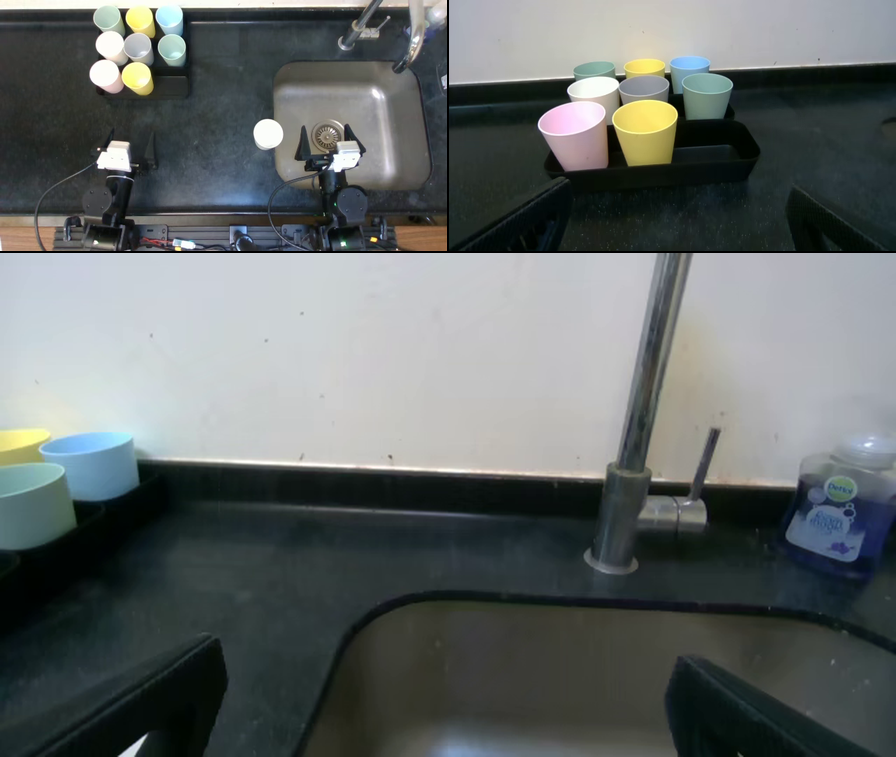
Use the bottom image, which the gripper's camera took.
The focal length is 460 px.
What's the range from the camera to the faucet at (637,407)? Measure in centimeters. 37.1 centimeters.
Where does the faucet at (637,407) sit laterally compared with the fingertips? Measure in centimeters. Right by 15.0 centimeters.
